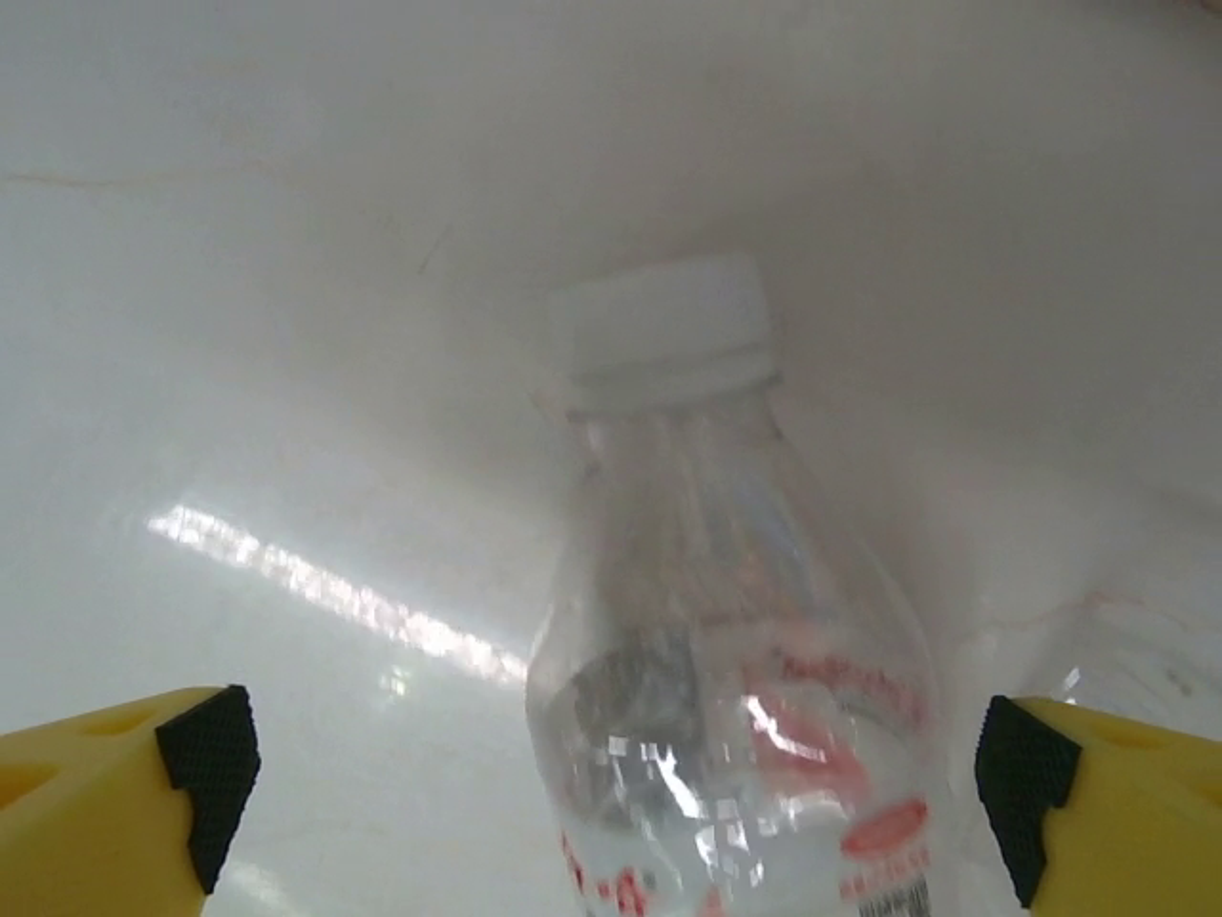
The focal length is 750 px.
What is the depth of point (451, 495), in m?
0.155
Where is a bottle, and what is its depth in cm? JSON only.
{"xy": [787, 688], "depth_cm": 10.5}
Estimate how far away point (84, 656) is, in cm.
16.6
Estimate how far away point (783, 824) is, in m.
0.097
